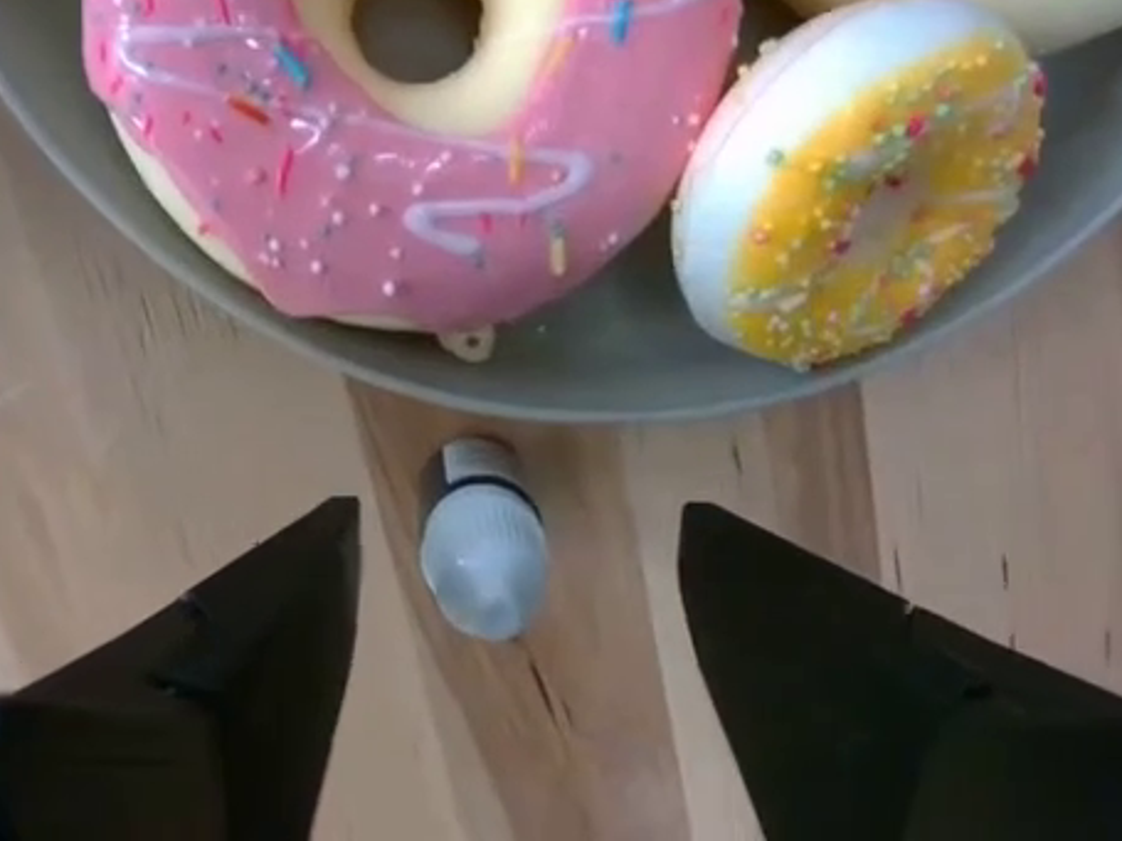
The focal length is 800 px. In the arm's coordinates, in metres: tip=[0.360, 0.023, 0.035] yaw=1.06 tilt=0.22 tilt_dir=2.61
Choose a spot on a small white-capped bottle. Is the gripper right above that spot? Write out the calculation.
Small white-capped bottle: pixel (482, 556)
Going straight down, the gripper lands at: (536, 543)
Gap right in the image ≈ -0.007 m
Gap up in the image ≈ 0.001 m
Image right, in the arm's axes = (cos(yaw), sin(yaw)) = (cos(1.06), sin(1.06)) = (0.489, 0.872)
Image up, in the arm's axes = (-sin(yaw), cos(yaw)) = (-0.872, 0.489)
Move = gap right * image right + gap up * image up = -0.007 * (0.489, 0.872) + 0.001 * (-0.872, 0.489) = (-0.004, -0.006) m
Goal = tip + move = (0.360, 0.023) + (-0.004, -0.006) = (0.356, 0.017) m
Length of the move = sqrt((-0.004)^2 + (-0.006)^2) = 0.007 m
Lined up (within 0.02 m)? 0.007 < 0.02, so yes
